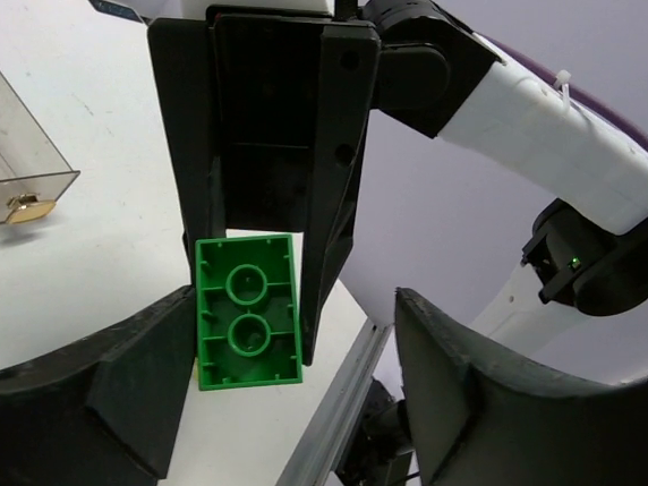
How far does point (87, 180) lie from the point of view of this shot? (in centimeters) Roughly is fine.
Roughly 48 cm.

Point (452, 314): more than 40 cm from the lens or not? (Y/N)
Y.

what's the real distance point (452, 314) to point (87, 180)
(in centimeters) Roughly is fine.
Roughly 63 cm.

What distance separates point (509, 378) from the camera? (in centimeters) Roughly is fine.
Roughly 7 cm.

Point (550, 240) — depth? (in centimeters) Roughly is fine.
Roughly 40 cm.

